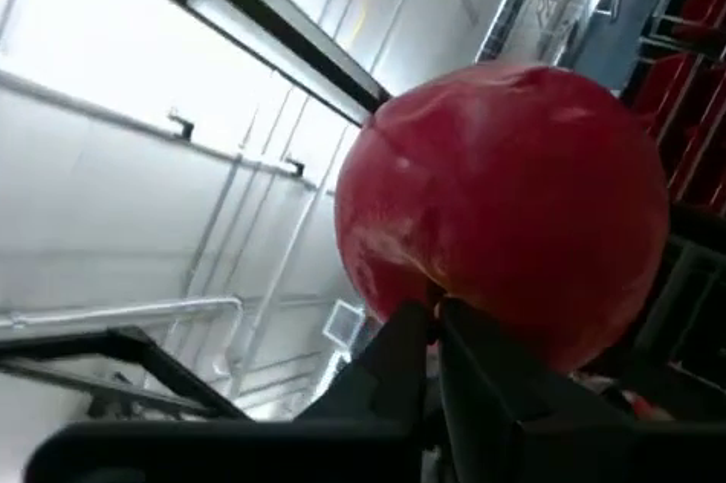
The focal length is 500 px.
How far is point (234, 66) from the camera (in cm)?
246.7
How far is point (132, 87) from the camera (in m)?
2.084
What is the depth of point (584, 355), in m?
0.111
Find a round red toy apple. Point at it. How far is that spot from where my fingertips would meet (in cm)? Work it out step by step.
Where the fingertips would meet: at (427, 318), depth ≈ 10.9 cm
Round red toy apple: at (502, 185), depth ≈ 10.2 cm
Ahead = object depth − fingertip depth = 10.2 − 10.9 = -0.7 cm
Right of the fingertips ≈ 1.5 cm
Down from the fingertips ≈ -2.9 cm
Distance = √(ahead² + right² + down²) = √((-0.7)² + 1.5² + (-2.9)²) = 3.3 cm
